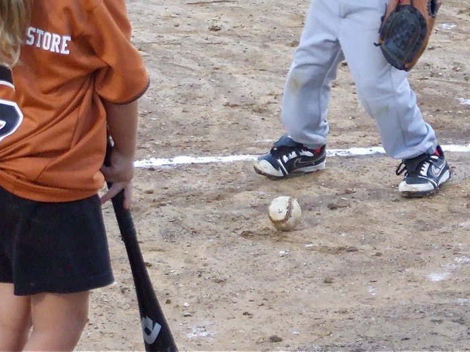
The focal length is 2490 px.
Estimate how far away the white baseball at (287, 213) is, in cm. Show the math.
Opposite edges: (284, 195), (284, 231)
Real span: about 12.9 cm
Span in pixels = 231 - 195 = 36 px
Distance = focal length * real span / span in pixels = 2490 * 12.9 / 36 = 892.2 cm
